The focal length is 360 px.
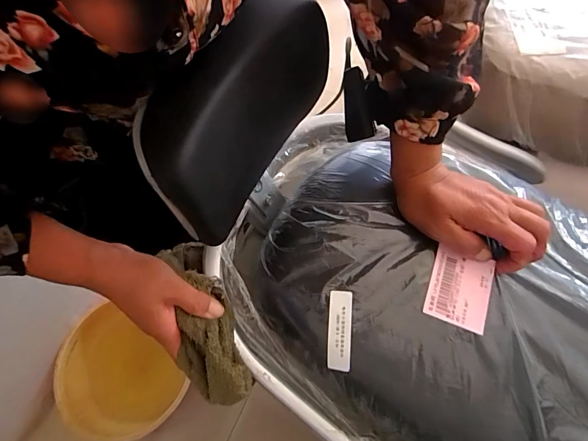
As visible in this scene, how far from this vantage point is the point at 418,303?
13.32 inches

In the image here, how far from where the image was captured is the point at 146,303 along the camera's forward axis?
321 mm

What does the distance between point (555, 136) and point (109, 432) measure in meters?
1.133

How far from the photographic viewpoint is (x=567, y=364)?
1.093 feet

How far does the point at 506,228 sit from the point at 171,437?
120.4 centimetres

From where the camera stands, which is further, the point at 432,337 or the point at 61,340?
the point at 61,340

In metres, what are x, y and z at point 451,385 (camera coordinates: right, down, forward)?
(0.137, 0.144, 0.317)

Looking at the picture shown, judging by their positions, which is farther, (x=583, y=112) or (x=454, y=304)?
(x=583, y=112)

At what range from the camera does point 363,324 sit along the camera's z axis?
1.089 feet

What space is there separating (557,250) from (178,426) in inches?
47.83

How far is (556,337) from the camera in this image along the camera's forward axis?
1.116ft

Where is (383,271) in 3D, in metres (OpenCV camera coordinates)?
(0.086, 0.049, 0.348)

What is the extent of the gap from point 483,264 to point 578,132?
27.1cm

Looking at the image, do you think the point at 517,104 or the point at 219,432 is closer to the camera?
the point at 517,104

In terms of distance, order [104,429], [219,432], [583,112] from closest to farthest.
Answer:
1. [583,112]
2. [104,429]
3. [219,432]

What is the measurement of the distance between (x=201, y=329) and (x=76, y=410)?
0.852m

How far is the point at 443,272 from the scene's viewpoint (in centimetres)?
35.2

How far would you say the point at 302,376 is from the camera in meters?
0.366

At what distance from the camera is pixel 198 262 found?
0.423m

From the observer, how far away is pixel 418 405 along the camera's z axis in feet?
1.045

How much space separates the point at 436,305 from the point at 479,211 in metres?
0.095

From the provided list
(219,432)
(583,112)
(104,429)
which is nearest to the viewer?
(583,112)

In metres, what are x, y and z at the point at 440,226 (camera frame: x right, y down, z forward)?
(0.138, 0.006, 0.341)
